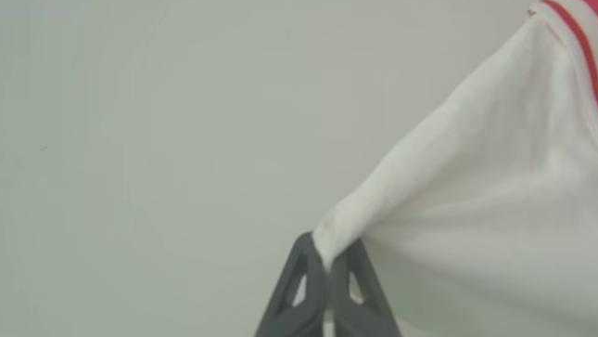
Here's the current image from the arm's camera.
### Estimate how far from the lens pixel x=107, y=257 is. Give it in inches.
12.3 in

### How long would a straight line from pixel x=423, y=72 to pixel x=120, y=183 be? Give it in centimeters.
20.4 cm

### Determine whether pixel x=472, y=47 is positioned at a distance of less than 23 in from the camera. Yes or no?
yes

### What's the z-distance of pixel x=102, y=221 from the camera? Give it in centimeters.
30.6 cm

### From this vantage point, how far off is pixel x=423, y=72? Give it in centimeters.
28.8 cm

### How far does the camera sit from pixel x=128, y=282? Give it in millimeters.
316 mm

